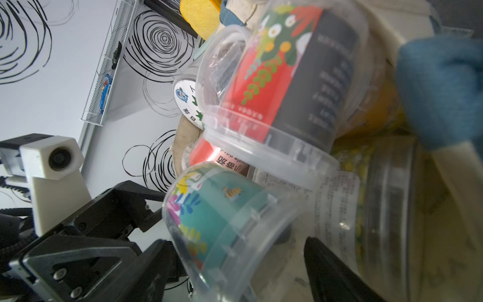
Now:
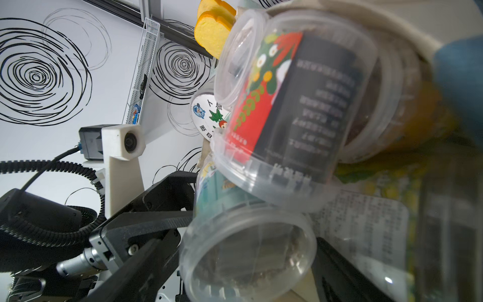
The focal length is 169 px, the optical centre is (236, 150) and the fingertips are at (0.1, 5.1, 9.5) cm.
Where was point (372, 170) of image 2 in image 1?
[335, 150]
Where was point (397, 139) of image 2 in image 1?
[360, 124]
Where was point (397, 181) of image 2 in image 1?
[353, 157]
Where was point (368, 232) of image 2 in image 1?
[330, 198]
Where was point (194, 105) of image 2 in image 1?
[177, 89]
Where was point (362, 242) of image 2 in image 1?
[325, 208]
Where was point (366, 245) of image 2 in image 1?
[327, 210]
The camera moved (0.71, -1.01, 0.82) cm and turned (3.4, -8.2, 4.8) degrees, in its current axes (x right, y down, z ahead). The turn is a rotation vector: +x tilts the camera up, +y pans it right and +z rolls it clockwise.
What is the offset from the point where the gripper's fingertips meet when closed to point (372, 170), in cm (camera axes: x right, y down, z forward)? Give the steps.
Match in image 1: (335, 150)
Lens distortion: small, but non-square pixels can throw off triangulation
Estimated depth ≈ 9.3 cm
Right of the camera = (x − centre x) × depth / focal length = (372 − 236) × 9.3 / 169 = 7.5 cm
Down from the camera = (y − centre y) × depth / focal length = (170 − 150) × 9.3 / 169 = 1.1 cm
Offset = (right, down, depth) − fingertips = (7.5, 1.1, 9.3) − (0.1, 5.1, 9.5) = (7.4, -4.0, -0.2) cm
Between the fingers? no
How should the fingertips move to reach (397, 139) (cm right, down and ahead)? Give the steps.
Match in image 1: (360, 124)
Lens distortion: small, but non-square pixels can throw off triangulation
Estimated depth ≈ 8.4 cm
Right of the camera = (x − centre x) × depth / focal length = (397 − 236) × 8.4 / 169 = 8.0 cm
Down from the camera = (y − centre y) × depth / focal length = (139 − 150) × 8.4 / 169 = -0.5 cm
Offset = (right, down, depth) − fingertips = (8.0, -0.5, 8.4) − (0.1, 5.1, 9.5) = (7.9, -5.6, -1.1) cm
Between the fingers? no
